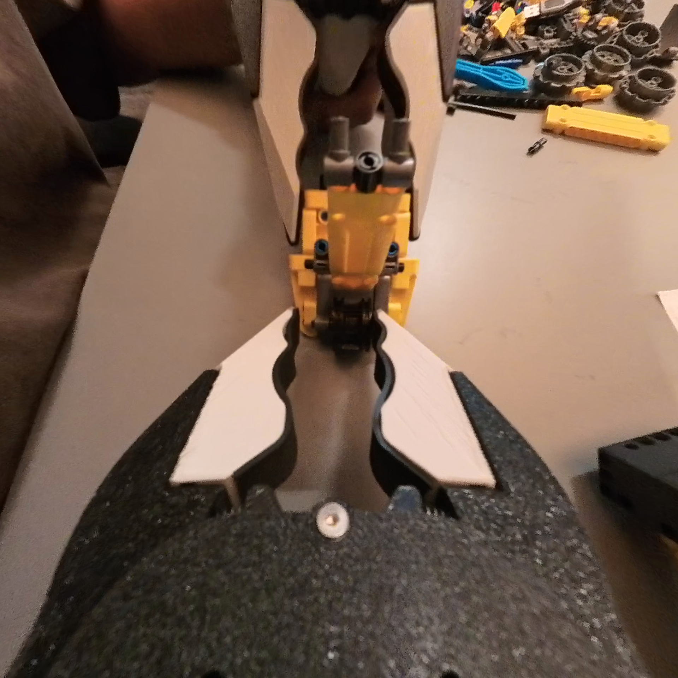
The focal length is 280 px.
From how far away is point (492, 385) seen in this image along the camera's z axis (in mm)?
161

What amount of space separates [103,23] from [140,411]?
0.332 metres

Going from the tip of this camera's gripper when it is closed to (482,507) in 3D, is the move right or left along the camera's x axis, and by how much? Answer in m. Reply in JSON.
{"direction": "right", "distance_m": 0.029}

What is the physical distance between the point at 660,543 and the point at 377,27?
11.49 inches

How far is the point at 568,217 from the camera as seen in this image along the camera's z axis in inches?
7.93

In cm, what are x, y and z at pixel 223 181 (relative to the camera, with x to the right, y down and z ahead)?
(-9.0, -12.3, 22.1)

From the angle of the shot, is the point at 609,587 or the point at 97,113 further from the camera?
the point at 97,113

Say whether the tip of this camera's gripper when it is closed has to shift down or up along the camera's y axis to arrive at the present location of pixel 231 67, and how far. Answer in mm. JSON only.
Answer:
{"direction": "up", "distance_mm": 247}

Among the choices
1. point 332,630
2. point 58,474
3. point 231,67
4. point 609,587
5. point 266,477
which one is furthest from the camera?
point 231,67

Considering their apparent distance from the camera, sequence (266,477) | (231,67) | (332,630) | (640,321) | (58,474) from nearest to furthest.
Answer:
(332,630) < (266,477) < (58,474) < (640,321) < (231,67)

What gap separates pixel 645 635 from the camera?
12.1cm

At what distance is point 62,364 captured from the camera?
0.558 ft

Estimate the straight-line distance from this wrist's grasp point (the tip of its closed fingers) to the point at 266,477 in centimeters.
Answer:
9.8

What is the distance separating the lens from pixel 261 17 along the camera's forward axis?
4.94 inches

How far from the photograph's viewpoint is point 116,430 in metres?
0.156

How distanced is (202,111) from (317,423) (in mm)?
287

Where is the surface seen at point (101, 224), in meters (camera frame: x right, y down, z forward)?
(-0.179, -0.087, 0.214)

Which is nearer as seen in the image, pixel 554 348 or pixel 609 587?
pixel 609 587

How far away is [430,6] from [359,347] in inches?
6.44

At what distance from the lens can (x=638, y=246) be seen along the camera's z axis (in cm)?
19.1

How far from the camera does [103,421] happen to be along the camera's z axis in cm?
15.8

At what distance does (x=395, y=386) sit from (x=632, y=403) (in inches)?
6.31

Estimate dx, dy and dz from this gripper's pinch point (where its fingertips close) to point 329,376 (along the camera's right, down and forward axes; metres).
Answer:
(-0.005, 0.036, 0.012)

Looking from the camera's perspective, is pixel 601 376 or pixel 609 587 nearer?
pixel 609 587

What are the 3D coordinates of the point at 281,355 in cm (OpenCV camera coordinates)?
(-2.0, 0.6, 10.1)

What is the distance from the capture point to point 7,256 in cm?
15.9

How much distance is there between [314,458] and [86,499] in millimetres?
117
